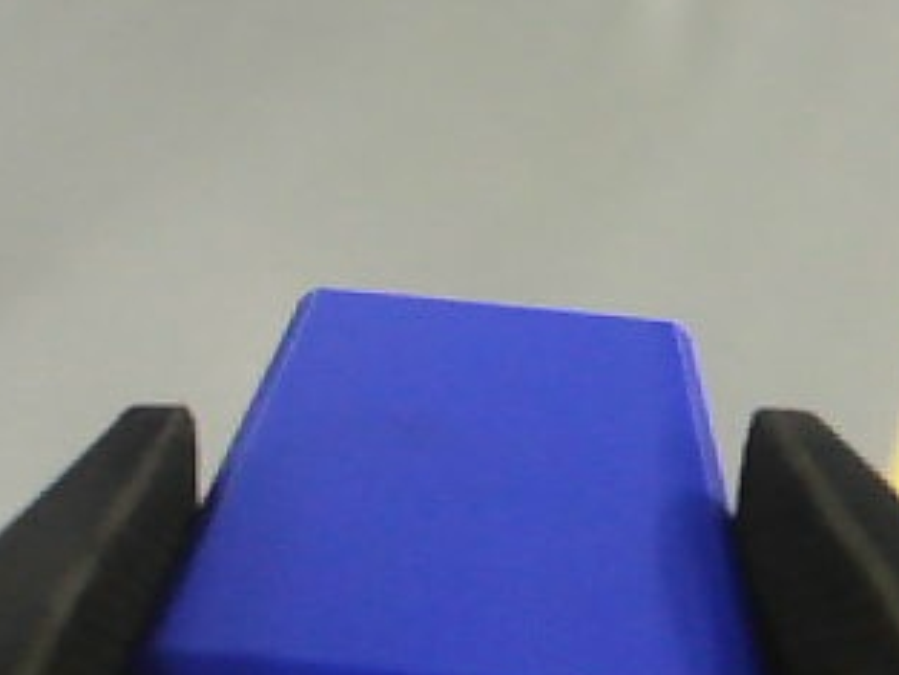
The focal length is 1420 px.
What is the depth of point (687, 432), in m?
0.130
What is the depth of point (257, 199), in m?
1.780
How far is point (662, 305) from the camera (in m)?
1.670
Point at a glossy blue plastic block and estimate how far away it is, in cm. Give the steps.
Pixel: (449, 662)
Edges: (176, 593), (739, 593)
Span in pixels = 739 - 176 = 563 px
True span ~ 4.2 cm
Depth = focal length * true span / span in pixels = 1420 * 4.2 / 563 = 10.6 cm
